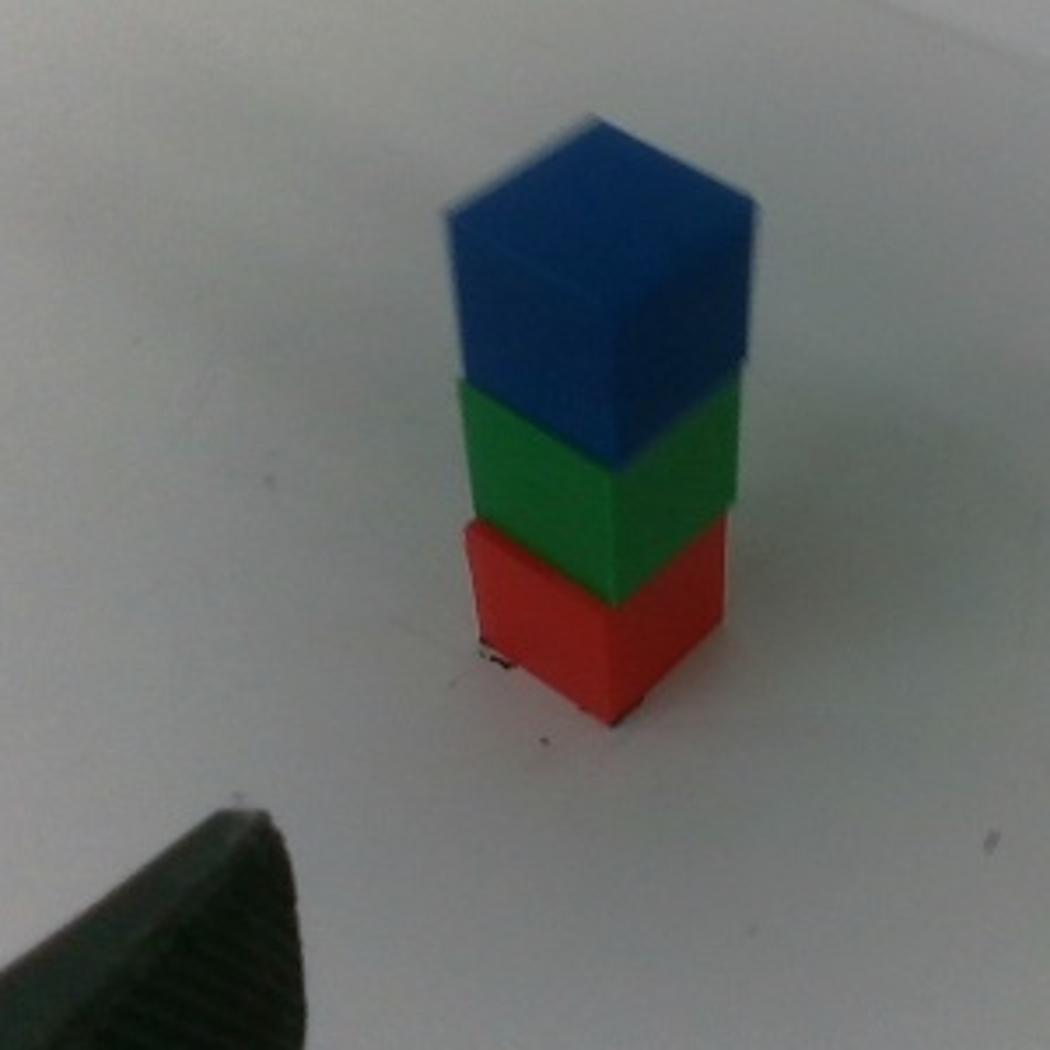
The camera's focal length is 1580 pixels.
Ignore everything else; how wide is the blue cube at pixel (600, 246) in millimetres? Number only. 76
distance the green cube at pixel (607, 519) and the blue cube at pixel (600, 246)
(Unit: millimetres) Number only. 70
